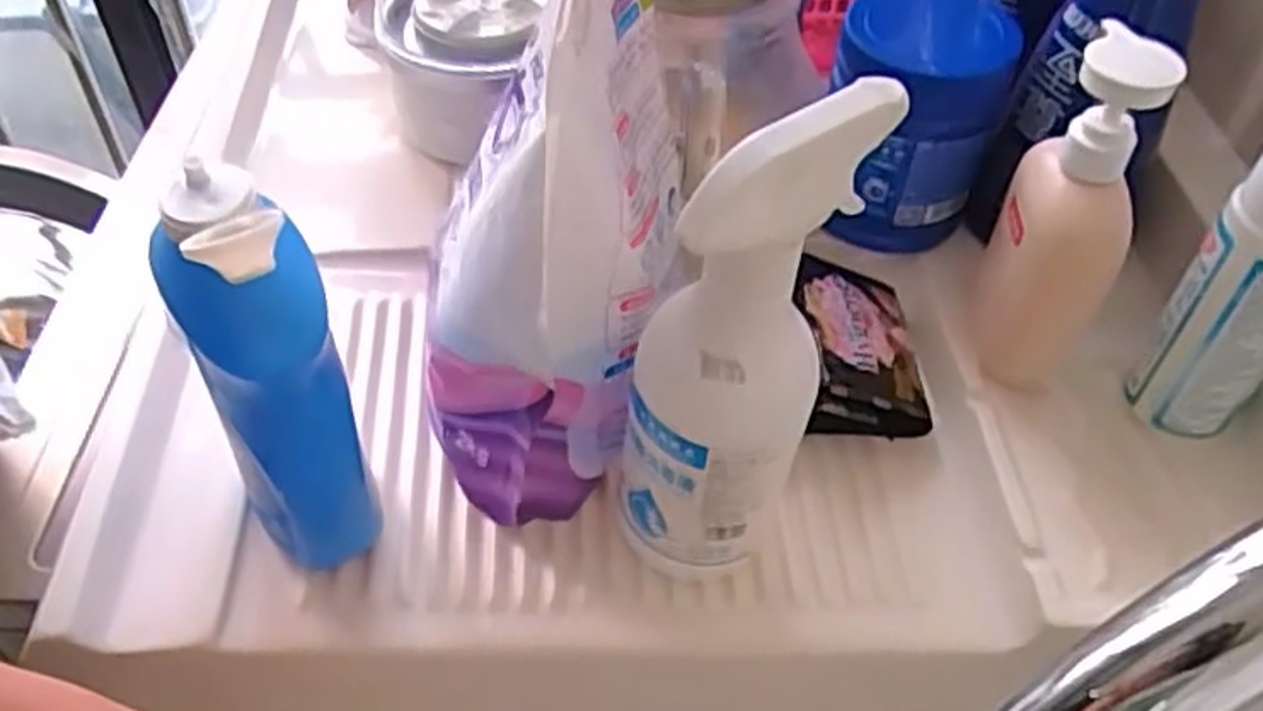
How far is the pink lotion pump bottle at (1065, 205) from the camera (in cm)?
47.7
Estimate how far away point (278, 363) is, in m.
0.376
